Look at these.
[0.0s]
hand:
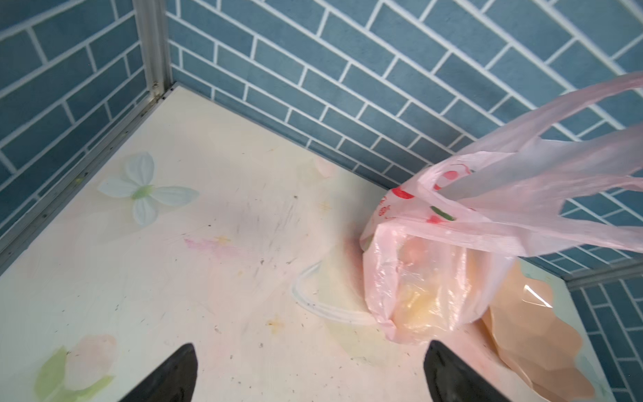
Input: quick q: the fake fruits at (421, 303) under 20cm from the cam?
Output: no
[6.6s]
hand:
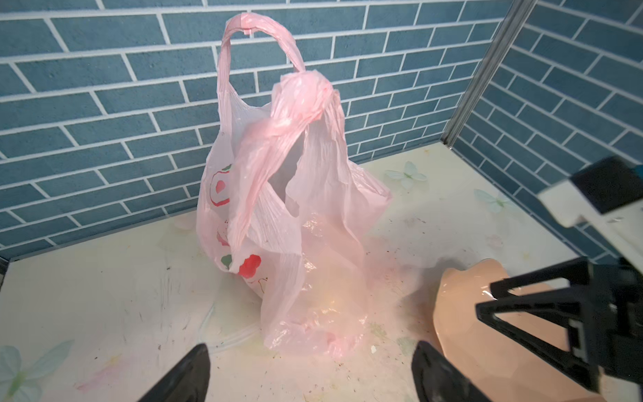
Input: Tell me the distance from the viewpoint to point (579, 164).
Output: The depth of point (579, 164) is 57.5cm.
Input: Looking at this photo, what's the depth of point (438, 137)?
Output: Point (438, 137) appears at a camera distance of 84.6cm.
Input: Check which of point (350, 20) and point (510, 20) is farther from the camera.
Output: Of the two, point (350, 20) and point (510, 20), the farther is point (510, 20).
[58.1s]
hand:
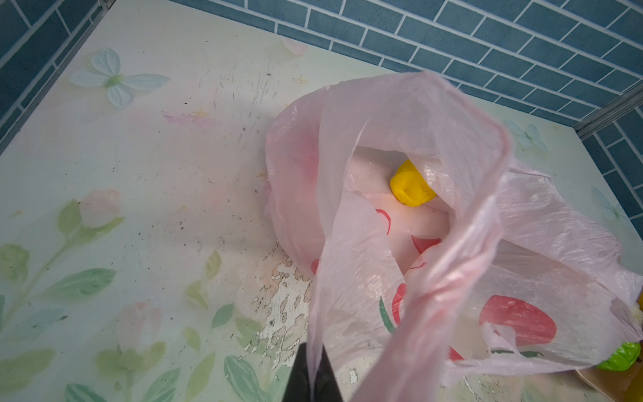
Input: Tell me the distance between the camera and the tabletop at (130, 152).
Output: The tabletop at (130, 152) has a depth from the camera of 29.5cm.
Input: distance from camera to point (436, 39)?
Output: Measured from the camera, point (436, 39) is 54.8cm away.
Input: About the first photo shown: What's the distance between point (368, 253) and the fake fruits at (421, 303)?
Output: The 3D distance between point (368, 253) and the fake fruits at (421, 303) comes to 9.5cm.
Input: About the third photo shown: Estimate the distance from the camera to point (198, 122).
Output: The depth of point (198, 122) is 34.8cm.
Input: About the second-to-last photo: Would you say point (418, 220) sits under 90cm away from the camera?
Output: yes
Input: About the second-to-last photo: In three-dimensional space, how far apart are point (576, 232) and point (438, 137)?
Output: As the crow flies, point (576, 232) to point (438, 137) is 42.8cm.
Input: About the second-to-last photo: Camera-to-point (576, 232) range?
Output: Point (576, 232) is at a depth of 60.2cm.
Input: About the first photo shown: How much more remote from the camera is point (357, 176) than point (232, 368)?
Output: Along the viewing axis, point (357, 176) lies beyond point (232, 368) by 27.5cm.
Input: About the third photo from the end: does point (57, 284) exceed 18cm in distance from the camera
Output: yes
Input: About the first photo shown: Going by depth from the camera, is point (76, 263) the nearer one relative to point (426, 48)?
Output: yes
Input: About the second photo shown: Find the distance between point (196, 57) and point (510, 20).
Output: Going straight from point (196, 57) to point (510, 20) covers 73.7cm.
